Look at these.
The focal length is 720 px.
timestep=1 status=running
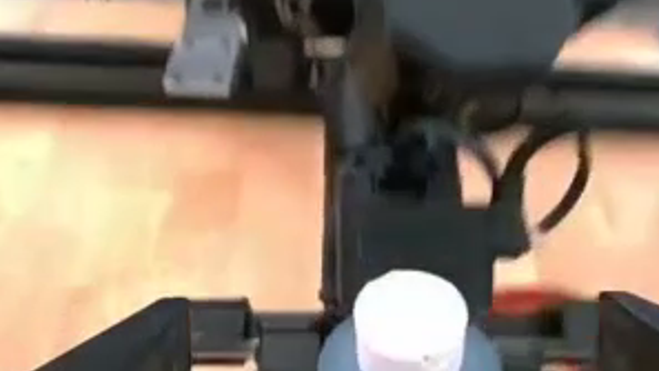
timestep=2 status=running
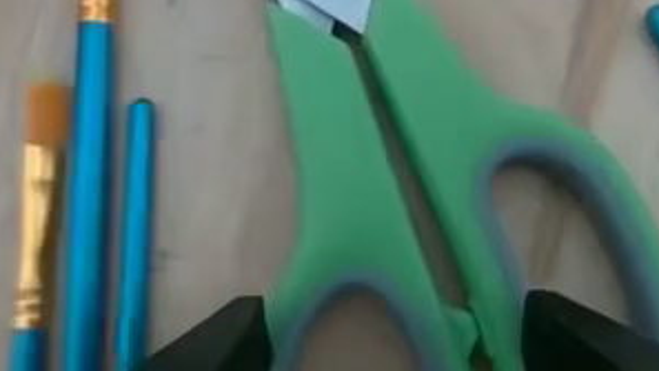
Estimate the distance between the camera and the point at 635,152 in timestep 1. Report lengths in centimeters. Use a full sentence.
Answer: The distance between the lens and the point at 635,152 in timestep 1 is 53.2 cm.
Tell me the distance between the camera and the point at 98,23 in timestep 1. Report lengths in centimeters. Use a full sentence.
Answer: From where the picture was taken, the point at 98,23 in timestep 1 is about 62.0 cm away.
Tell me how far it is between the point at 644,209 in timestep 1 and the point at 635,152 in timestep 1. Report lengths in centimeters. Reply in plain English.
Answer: Straight-line distance, the point at 644,209 in timestep 1 to the point at 635,152 in timestep 1: 6.5 cm.
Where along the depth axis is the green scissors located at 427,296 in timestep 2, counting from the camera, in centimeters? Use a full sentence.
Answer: Measured from the camera, the green scissors located at 427,296 in timestep 2 is 11.0 cm away.
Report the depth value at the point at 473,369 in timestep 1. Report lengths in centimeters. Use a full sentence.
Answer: The estimated depth of the point at 473,369 in timestep 1 from the camera is 18.5 cm.
